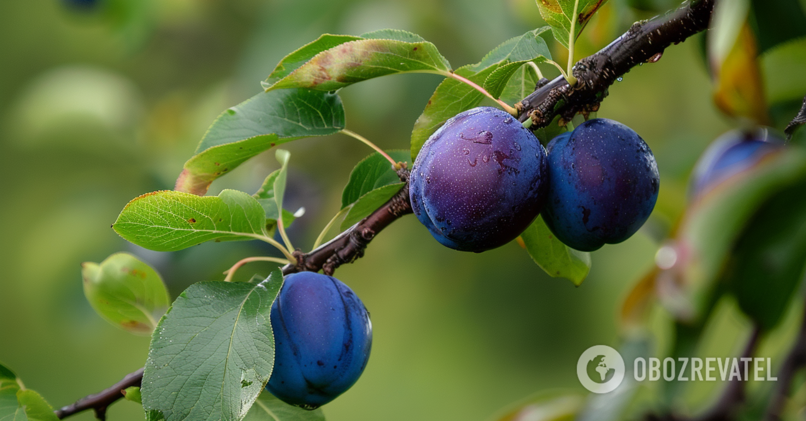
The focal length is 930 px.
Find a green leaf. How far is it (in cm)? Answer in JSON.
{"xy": [363, 62], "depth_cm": 29.1}
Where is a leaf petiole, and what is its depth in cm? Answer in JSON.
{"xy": [480, 90], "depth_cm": 30.2}
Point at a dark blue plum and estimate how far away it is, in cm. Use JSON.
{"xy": [478, 181], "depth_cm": 26.7}
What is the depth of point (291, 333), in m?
0.303
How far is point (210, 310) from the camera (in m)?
0.294
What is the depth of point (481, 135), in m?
0.271
